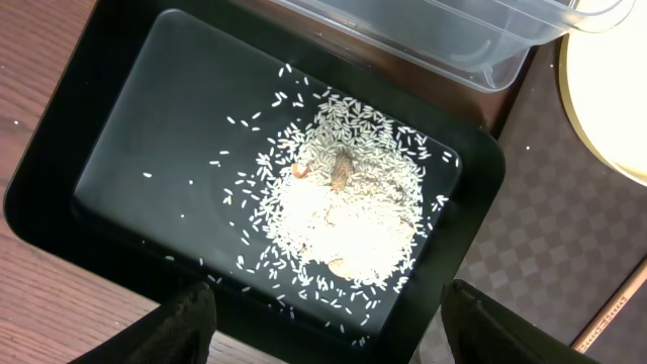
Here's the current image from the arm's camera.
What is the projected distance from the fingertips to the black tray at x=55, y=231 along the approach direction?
11.0cm.
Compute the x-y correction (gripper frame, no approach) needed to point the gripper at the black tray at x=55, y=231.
Aligning the claw with the black tray at x=55, y=231 in the gripper's frame takes 18.1cm to the left and 5.3cm down.
